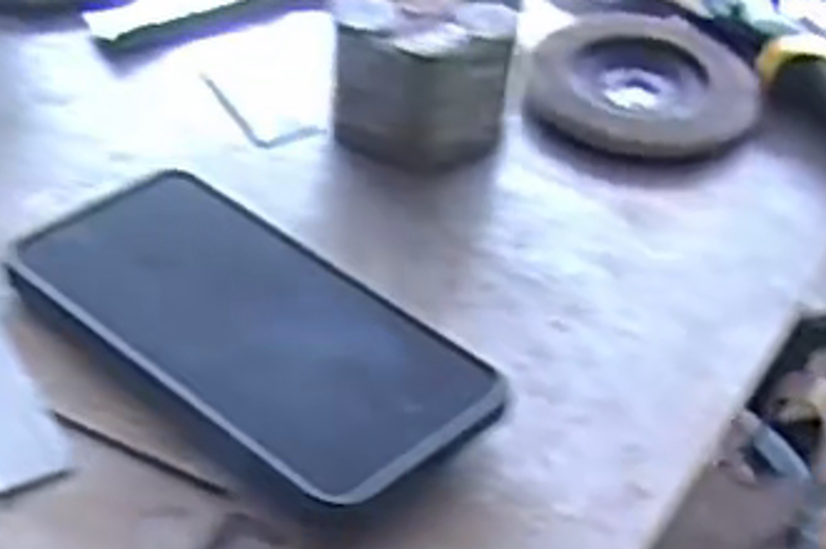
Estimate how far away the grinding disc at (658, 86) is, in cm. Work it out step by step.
Edge pixels: (526, 72), (762, 102)
True size parallel to the image plane ~ 9.7 cm
Apparent size = sqrt((762 - 526)**2 + (102 - 72)**2) = 238 px
Focal length ~ 1420 px
Depth = focal length * true size / apparent size = 1420 * 9.7 / 238 = 57.9 cm
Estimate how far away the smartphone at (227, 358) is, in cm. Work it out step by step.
Edge pixels: (60, 216), (436, 459)
True size parallel to the image plane ~ 13.8 cm
Apparent size = sqrt((436 - 60)**2 + (459 - 216)**2) = 448 px
Depth = focal length * true size / apparent size = 1420 * 13.8 / 448 = 43.7 cm
